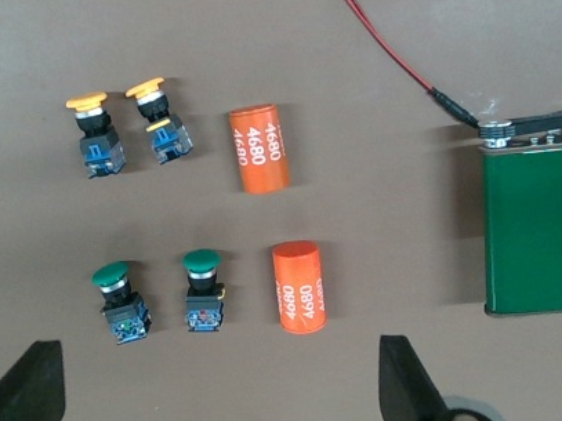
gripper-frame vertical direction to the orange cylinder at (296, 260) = Down.
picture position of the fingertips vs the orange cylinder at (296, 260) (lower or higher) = Lower.
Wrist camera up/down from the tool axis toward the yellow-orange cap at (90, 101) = Up.
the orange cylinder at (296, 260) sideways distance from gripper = 4.6 cm to the right.
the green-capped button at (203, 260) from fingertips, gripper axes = 4.5 cm to the left, 8.3 cm down, 36.7 cm forward.
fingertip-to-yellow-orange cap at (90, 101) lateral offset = 14.7 cm to the left.
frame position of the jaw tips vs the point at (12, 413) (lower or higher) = Higher.
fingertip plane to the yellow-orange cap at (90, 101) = 34.4 cm.
